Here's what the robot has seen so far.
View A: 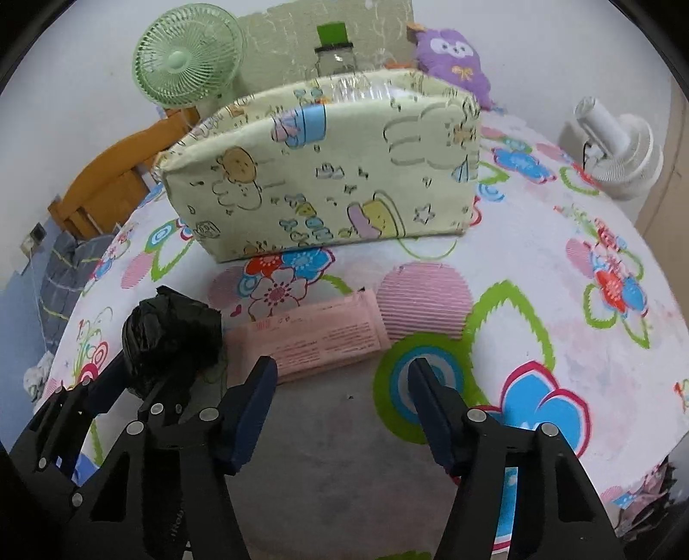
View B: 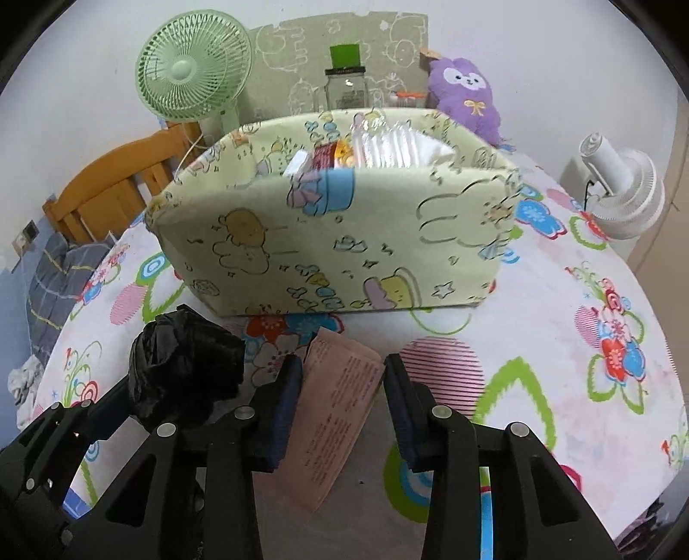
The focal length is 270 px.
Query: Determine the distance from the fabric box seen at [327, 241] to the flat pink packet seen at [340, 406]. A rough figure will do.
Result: 74 millimeters
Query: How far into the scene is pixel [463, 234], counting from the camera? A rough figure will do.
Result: 117 millimeters
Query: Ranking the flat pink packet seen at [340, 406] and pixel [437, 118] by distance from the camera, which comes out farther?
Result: Pixel [437, 118]
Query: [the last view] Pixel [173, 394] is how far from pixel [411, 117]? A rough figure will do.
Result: 263 millimeters
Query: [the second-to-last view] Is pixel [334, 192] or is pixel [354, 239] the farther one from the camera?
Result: Pixel [354, 239]
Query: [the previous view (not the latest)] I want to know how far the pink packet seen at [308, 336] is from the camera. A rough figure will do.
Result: 137 millimeters
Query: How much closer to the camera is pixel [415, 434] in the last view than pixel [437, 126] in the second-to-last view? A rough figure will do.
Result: 38 millimeters
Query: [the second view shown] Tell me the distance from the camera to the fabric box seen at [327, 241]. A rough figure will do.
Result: 123 millimeters
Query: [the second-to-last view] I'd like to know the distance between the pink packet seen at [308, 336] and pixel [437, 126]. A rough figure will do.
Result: 128 millimeters
